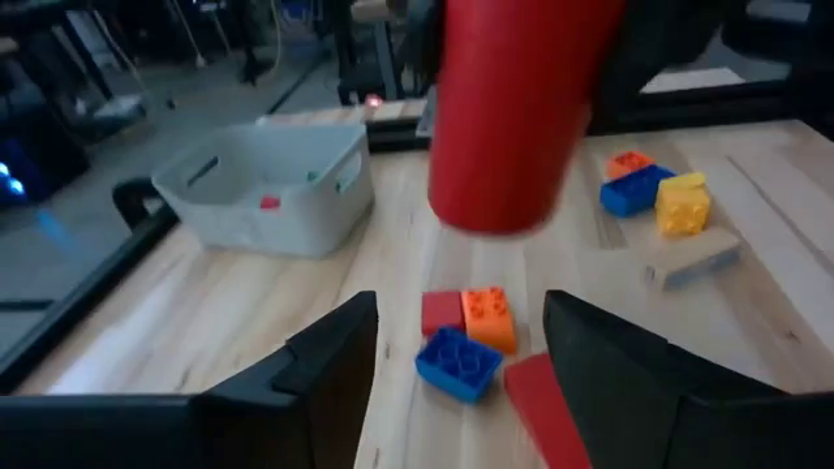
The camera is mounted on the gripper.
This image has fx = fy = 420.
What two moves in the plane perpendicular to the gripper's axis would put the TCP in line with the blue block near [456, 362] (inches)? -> right: 0.5 inches / down: 4.3 inches
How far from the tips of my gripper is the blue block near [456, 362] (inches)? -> approx. 6.6 inches
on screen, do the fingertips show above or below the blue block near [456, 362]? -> above
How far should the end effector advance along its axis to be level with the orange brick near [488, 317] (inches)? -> approx. 6.3 inches
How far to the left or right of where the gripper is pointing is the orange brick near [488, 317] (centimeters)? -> right: 3.6 centimeters
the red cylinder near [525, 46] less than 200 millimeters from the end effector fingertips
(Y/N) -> Y
